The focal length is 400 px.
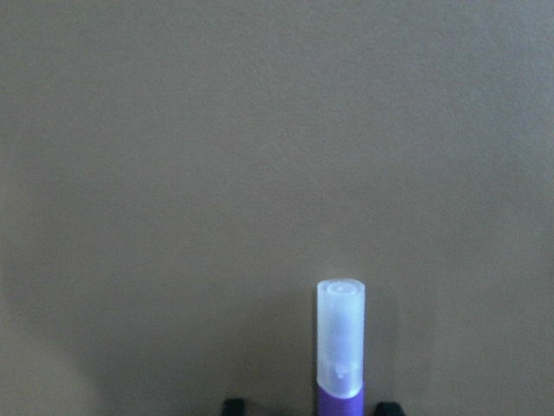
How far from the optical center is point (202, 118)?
125mm

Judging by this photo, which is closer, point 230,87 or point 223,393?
point 230,87

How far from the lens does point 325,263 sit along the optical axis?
0.14m

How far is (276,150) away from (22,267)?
9.4 centimetres

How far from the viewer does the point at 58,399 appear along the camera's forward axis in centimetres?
14.5

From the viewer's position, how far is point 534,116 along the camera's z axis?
4.95 inches

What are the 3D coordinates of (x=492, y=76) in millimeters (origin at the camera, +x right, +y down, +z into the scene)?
(66, -40, 123)

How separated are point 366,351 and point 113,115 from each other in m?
0.12

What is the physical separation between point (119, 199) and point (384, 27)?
99 mm

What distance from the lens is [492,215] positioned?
0.433 ft

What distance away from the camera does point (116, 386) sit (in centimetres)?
14.4

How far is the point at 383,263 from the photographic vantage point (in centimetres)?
13.5

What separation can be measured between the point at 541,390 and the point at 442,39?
0.422ft

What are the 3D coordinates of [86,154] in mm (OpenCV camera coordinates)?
(-61, -17, 127)

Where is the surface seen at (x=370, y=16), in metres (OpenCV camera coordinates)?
(0.028, -0.057, 0.120)

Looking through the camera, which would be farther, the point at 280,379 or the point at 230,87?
the point at 280,379

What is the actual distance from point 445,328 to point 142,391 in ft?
0.36

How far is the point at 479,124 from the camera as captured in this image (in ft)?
0.41

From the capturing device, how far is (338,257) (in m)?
0.14

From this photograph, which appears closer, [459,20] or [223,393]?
[459,20]

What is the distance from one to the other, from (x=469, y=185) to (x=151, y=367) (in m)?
0.13
